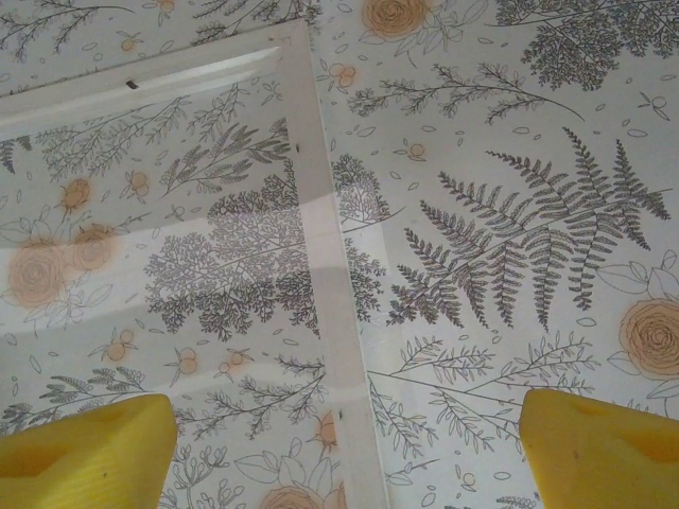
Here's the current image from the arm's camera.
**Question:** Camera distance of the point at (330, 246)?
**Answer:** ~23.9 cm

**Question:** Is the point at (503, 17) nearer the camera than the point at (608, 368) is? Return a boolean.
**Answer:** false

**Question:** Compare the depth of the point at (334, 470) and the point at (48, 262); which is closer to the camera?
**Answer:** the point at (334, 470)

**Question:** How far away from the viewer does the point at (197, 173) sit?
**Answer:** ~25.8 cm

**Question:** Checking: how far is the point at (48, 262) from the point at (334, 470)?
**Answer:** ~22.1 cm

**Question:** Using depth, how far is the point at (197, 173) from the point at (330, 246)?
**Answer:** ~9.7 cm

